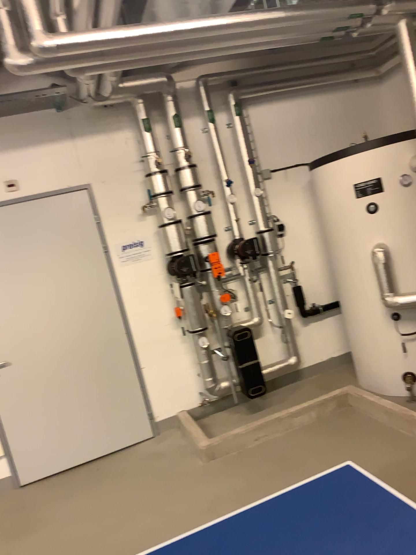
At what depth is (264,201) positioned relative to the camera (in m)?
4.34

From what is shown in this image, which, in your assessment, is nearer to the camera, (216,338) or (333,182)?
(333,182)

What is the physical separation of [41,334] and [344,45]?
3726 mm

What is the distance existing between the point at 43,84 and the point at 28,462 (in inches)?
119

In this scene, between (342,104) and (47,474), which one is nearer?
(47,474)

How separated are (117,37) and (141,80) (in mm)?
1098

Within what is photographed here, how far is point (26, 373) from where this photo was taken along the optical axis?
3.71 metres

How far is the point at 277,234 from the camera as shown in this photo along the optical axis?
14.3 ft

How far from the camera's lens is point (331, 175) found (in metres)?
3.64

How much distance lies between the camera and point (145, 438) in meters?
3.96

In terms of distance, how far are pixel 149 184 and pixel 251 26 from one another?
63.5 inches

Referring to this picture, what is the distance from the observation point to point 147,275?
402 centimetres

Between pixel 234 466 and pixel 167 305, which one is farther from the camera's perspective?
pixel 167 305

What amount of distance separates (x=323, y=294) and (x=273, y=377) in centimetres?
95

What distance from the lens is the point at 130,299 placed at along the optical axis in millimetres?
3961

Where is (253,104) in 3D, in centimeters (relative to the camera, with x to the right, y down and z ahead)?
(43, -155, 428)

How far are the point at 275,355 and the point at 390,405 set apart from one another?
1196 mm

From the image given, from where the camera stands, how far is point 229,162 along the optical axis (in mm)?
4211

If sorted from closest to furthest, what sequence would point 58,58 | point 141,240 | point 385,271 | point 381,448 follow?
point 58,58 < point 381,448 < point 385,271 < point 141,240

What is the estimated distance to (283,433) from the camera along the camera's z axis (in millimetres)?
3453

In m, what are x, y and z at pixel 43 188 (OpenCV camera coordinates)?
(-1.33, -0.67, 3.75)

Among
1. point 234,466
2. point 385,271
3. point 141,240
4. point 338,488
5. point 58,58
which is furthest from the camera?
point 141,240

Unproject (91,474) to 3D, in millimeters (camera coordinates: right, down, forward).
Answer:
(-905, 1587, 3604)
